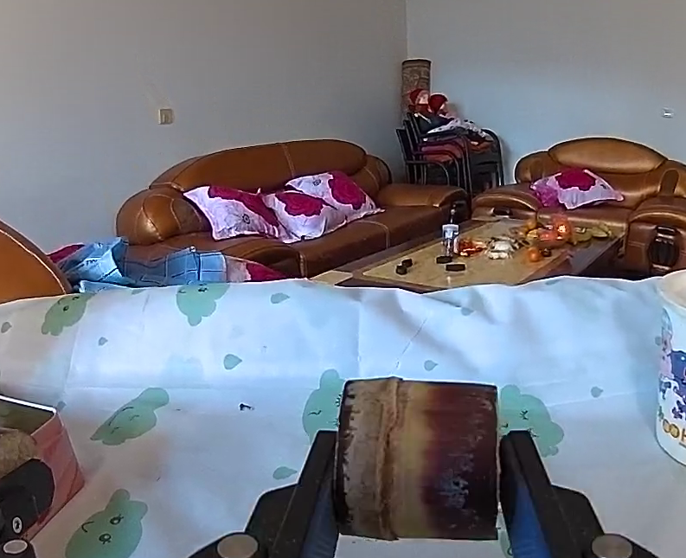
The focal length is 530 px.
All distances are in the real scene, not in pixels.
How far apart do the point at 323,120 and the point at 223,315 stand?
3.623m

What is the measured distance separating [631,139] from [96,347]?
13.621 feet

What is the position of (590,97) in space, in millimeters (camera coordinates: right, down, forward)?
(1900, -1469, 3702)

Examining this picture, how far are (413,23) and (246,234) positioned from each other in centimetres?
312.3

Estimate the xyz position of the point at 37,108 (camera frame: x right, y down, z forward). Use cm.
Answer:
(-153.1, -84.3, 222.3)

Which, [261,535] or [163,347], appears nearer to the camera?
[261,535]

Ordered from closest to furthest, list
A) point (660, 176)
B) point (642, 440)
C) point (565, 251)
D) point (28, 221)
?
point (642, 440) → point (565, 251) → point (28, 221) → point (660, 176)

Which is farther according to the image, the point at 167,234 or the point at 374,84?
the point at 374,84

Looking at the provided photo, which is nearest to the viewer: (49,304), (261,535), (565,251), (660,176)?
(261,535)

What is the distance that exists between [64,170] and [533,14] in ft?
11.940

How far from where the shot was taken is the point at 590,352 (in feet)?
1.079

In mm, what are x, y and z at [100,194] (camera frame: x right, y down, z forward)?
(-1282, -450, 2574)

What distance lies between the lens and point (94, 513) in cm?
25.3

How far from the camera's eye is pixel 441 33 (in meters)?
4.319

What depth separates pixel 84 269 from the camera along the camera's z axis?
1353mm

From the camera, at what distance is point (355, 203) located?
3147 millimetres

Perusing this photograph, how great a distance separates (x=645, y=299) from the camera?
34.5cm

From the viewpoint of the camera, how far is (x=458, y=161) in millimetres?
3884

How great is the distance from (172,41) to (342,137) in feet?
5.238

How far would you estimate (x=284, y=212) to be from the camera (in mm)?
2700

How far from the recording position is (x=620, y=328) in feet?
1.089

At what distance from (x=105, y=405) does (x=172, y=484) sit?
0.401 feet

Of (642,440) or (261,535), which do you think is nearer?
(261,535)
